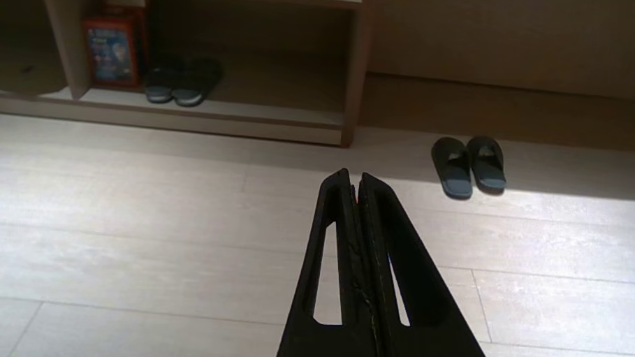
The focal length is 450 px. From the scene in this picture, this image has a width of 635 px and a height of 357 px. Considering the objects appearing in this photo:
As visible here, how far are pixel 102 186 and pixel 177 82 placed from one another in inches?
16.19

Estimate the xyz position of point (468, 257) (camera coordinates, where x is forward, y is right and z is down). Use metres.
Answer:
(1.066, 0.360, 0.189)

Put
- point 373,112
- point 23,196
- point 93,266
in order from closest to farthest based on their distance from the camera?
point 93,266 < point 23,196 < point 373,112

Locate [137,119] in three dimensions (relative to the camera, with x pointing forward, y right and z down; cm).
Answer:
(135.6, -53.3, -17.5)

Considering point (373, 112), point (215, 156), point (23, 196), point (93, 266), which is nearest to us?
point (93, 266)

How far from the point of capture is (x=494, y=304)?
3.154ft

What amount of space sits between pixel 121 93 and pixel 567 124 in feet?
4.892

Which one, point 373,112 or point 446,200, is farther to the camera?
point 373,112

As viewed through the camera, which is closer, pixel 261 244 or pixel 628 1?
pixel 261 244

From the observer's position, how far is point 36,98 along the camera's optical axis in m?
1.330

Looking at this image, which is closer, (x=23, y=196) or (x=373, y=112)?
(x=23, y=196)

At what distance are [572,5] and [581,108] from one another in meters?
0.369

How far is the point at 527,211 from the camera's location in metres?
1.215

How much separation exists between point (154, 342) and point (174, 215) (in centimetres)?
34.8

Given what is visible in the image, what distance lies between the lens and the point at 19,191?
43.79 inches

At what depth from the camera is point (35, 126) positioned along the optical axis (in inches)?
52.55

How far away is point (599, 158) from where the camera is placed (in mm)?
1446

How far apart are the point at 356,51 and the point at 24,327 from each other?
967 mm

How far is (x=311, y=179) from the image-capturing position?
124.7 cm

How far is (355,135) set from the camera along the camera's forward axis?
4.729ft

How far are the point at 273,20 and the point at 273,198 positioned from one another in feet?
2.543

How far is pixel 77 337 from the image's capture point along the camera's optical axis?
81.8 cm

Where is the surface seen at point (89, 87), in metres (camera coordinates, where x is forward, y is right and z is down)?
(1.376, -0.687, -0.272)
